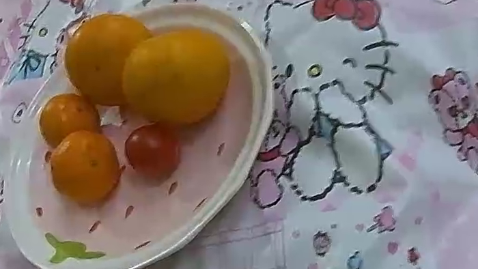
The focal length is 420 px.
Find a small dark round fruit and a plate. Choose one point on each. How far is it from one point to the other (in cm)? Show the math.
Small dark round fruit: pixel (153, 150), depth: about 23.4 cm
Plate: pixel (145, 221), depth: about 24.1 cm
Difference in the image plane: about 4.1 cm
Depth difference = 24.1 - 23.4 = 0.7 cm
Total distance = sqrt(difference in the image plane^2 + depth difference^2) = sqrt(4.1^2 + 0.7^2) = 4.2 cm
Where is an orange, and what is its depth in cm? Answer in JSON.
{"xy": [104, 39], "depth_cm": 24.7}
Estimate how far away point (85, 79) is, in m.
0.259
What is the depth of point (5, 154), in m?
0.308
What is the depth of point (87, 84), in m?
0.261
